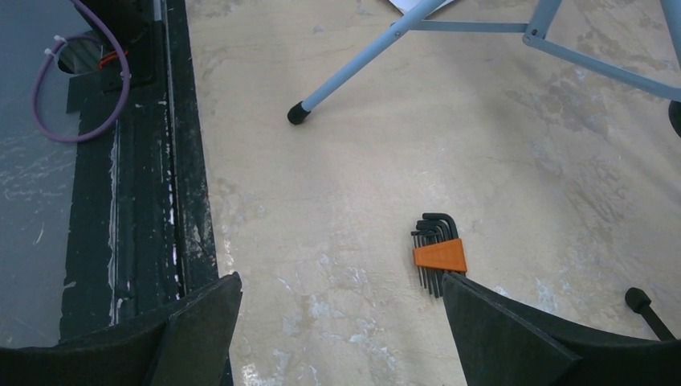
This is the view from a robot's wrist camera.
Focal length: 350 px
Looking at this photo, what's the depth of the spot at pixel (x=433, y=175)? The camera is 14.7 inches from the spot at pixel (x=433, y=175).
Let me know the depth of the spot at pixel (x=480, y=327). Maybe 4.2 inches.
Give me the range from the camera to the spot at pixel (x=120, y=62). The camera is 17.5 inches from the spot at pixel (x=120, y=62).
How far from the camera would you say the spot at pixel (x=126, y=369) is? Its depth is about 2.7 inches.
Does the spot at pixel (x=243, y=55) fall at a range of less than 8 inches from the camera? no
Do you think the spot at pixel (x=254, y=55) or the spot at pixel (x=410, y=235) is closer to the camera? The spot at pixel (x=410, y=235) is nearer.
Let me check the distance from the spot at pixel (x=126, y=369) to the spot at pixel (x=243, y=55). Somewhere around 18.9 inches.
